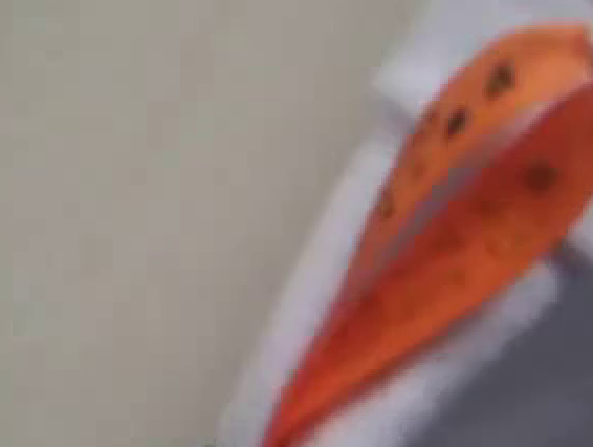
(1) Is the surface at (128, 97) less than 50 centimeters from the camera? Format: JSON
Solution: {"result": true}
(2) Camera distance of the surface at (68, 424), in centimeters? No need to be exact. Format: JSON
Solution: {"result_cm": 30}
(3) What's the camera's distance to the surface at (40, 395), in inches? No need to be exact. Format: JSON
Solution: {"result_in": 12}
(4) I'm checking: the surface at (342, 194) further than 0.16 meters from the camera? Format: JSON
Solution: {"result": true}
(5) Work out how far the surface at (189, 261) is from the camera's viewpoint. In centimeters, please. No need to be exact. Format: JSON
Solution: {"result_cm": 27}
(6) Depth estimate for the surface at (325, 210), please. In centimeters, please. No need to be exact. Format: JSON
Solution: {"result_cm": 25}
